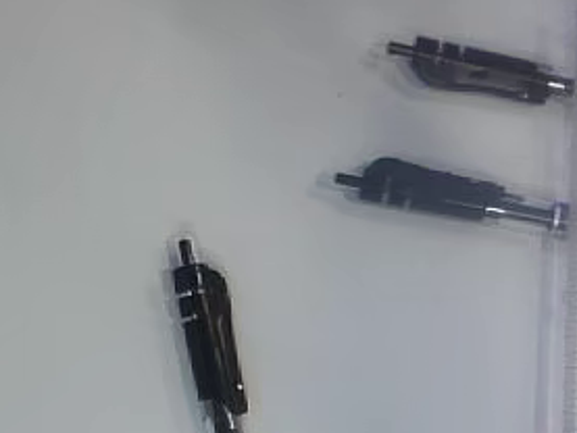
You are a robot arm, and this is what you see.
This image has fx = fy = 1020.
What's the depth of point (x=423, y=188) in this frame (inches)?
approx. 13.3 in

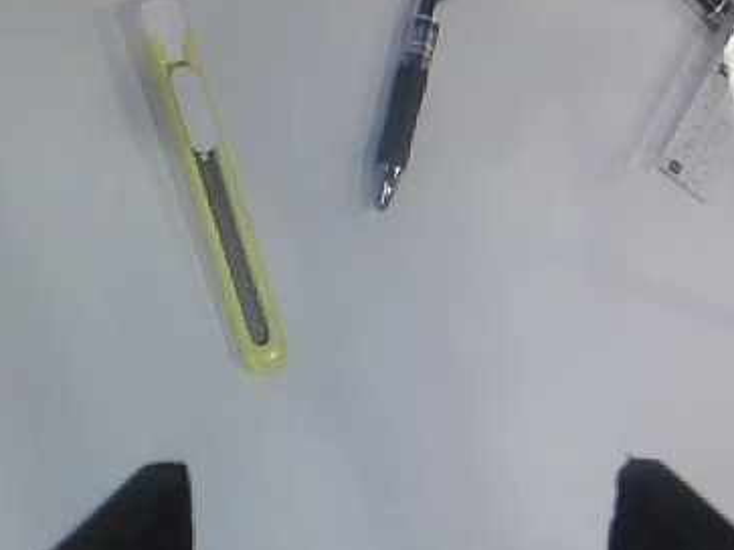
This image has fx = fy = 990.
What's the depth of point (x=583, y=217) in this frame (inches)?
approx. 15.2 in

